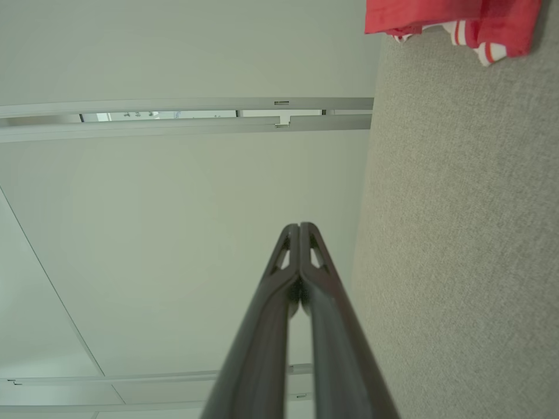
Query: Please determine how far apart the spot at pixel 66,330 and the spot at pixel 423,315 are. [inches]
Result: 48.8 in.
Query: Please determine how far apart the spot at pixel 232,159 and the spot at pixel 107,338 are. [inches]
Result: 33.6 in.
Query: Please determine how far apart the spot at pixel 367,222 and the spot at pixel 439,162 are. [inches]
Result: 8.2 in.
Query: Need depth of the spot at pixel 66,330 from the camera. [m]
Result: 1.033 m.
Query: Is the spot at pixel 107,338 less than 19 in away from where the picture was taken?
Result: No.
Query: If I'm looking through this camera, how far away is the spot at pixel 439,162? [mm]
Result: 216 mm.
